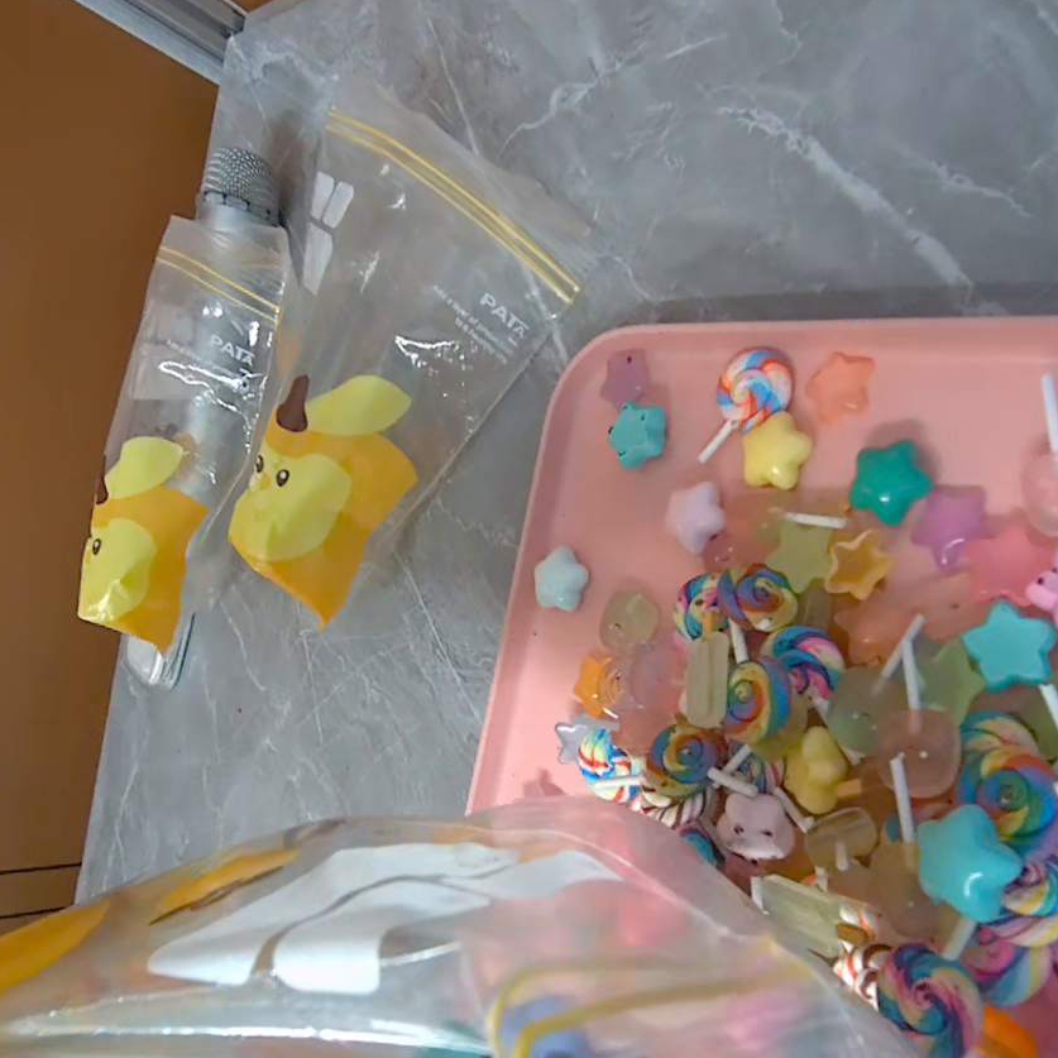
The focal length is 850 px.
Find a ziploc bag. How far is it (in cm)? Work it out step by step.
Location: (441, 250)
Opposite edges: (254, 468), (483, 161)
Apparent size = √((483 - 254)² + (468 - 161)²) = 383 px
Physical size ≈ 16.1 cm
Distance from the camera = focal length · physical size / apparent size = 850 · 16.1 / 383 = 35.7 cm
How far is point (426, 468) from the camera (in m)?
0.40
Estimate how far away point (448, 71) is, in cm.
43.5
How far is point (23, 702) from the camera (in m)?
0.63
